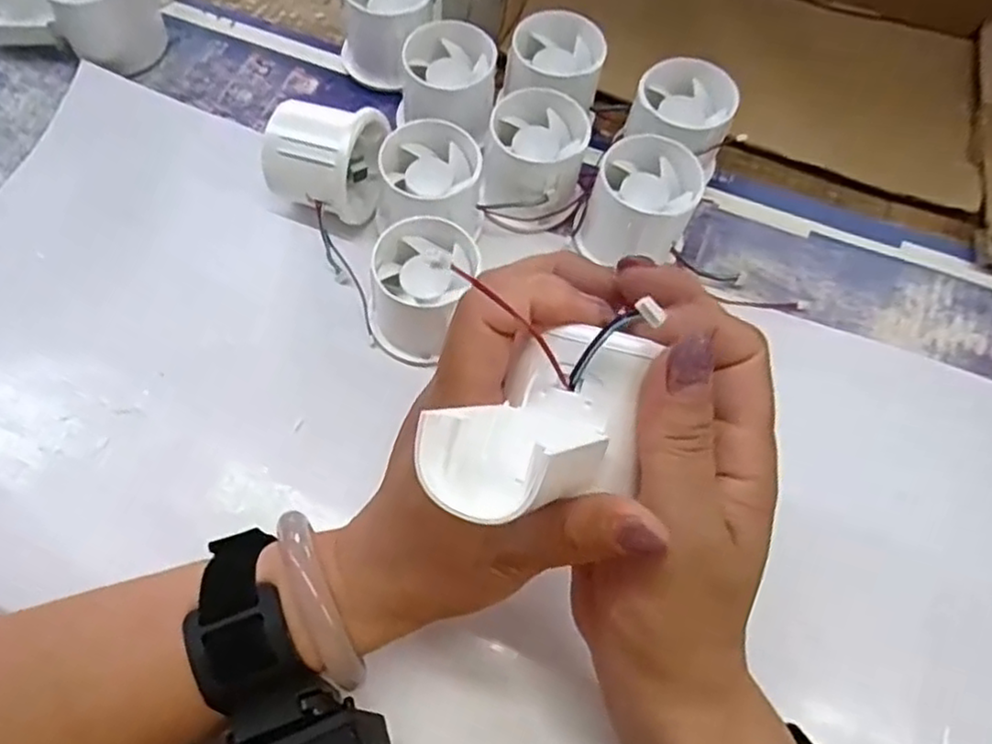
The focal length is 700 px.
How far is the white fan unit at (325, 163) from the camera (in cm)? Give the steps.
Edges: (264, 130), (390, 130)
Physical span ~ 6.7 cm
Span in pixels = 390 - 264 = 126 px
Distance from the camera = focal length * physical span / span in pixels = 700 * 6.7 / 126 = 37.2 cm
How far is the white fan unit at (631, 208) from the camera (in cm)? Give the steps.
Edges: (657, 134), (611, 266)
Physical span ~ 7.3 cm
Span in pixels = sqrt((657 - 611)**2 + (266 - 134)**2) = 140 px
Distance from the camera = focal length * physical span / span in pixels = 700 * 7.3 / 140 = 36.5 cm
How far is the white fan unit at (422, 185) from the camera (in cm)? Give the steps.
Edges: (396, 128), (475, 237)
Physical span ~ 7.1 cm
Span in pixels = sqrt((475 - 396)**2 + (237 - 128)**2) = 135 px
Distance from the camera = focal length * physical span / span in pixels = 700 * 7.1 / 135 = 36.8 cm
